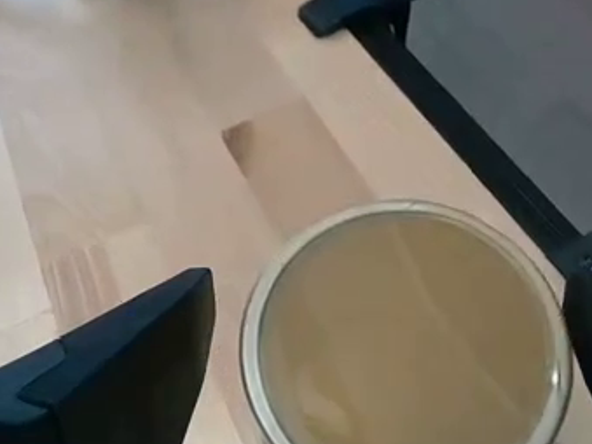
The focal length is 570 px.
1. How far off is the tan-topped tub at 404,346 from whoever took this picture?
10.0 centimetres.
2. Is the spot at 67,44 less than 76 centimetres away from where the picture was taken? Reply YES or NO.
YES.
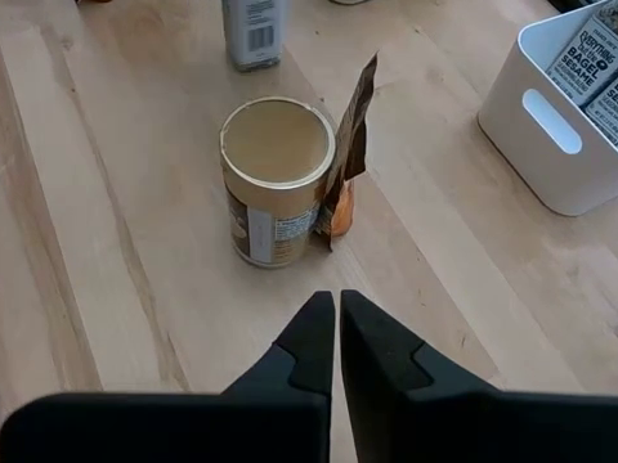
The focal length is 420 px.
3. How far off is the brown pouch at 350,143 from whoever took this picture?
21.3 centimetres.
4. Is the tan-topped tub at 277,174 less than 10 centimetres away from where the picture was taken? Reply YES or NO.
NO.
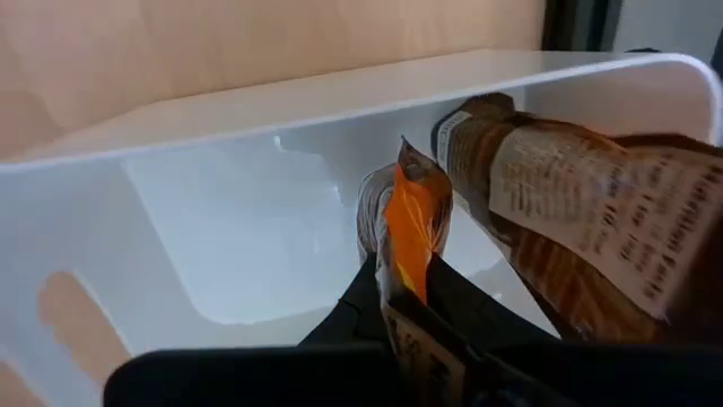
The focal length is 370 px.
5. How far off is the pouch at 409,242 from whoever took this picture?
8.2 centimetres.
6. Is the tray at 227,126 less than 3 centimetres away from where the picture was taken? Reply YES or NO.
NO.
